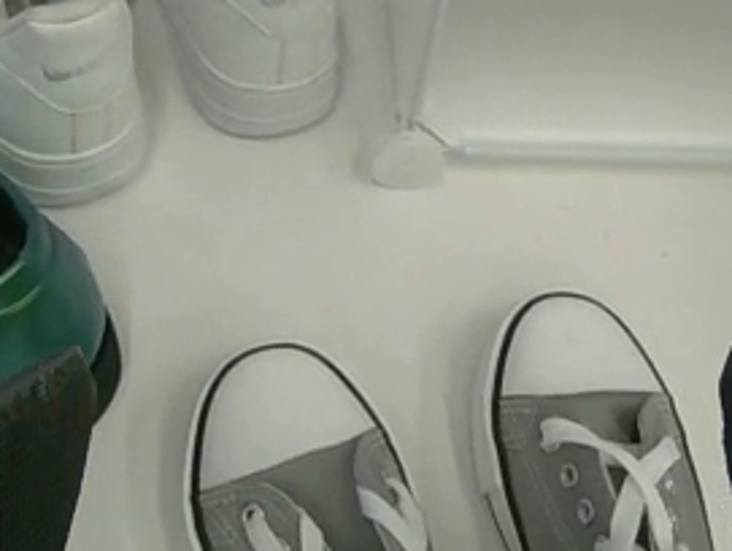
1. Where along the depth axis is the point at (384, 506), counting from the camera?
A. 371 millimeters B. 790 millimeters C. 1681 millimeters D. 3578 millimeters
A.
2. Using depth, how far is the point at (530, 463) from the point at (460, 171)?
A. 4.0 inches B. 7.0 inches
B.
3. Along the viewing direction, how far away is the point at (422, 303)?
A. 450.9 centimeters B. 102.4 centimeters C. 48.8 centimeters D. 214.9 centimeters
C.
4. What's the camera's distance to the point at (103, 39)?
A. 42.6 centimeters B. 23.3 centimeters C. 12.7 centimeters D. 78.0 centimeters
A.
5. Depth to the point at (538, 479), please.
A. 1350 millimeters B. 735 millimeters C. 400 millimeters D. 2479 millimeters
C.
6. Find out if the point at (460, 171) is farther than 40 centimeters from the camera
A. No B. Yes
B.
